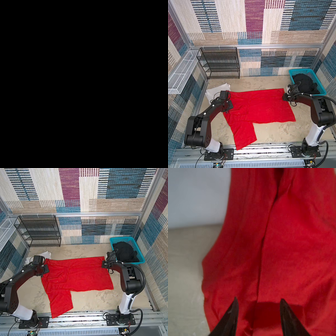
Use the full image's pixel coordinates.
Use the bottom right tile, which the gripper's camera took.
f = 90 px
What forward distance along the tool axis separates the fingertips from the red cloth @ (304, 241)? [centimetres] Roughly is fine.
7

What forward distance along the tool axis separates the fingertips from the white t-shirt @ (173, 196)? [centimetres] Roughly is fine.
5

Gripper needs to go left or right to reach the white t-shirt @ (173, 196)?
left

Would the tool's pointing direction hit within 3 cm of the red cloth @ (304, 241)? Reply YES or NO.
NO

